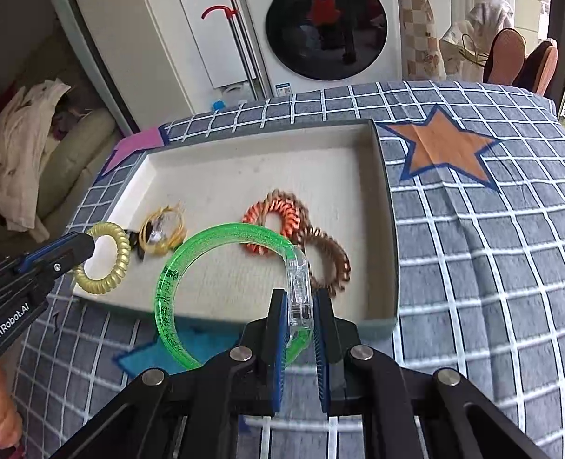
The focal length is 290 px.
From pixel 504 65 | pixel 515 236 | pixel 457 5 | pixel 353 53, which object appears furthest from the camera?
pixel 353 53

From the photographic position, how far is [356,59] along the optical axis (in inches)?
40.43

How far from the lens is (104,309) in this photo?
0.800 feet

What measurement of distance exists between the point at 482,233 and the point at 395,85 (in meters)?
0.274

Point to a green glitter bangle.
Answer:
(166,295)

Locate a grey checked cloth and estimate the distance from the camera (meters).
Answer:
[515, 258], 0.174 meters

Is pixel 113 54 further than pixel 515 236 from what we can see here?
Yes

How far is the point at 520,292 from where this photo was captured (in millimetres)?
157

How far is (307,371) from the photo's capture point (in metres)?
0.173

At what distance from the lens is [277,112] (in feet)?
1.252

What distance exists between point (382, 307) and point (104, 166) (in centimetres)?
49.2

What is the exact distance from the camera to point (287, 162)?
0.305 metres

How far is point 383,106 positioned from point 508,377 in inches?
13.35

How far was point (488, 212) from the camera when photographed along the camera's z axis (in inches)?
8.13

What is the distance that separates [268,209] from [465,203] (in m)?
0.180

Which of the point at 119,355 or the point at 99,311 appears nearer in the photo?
the point at 119,355

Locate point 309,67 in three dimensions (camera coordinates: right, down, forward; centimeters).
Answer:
(10.6, -69.4, 108.1)

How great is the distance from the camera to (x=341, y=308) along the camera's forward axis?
0.636 ft

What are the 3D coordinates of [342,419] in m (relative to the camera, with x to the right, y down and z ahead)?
(0.036, 0.119, 0.147)
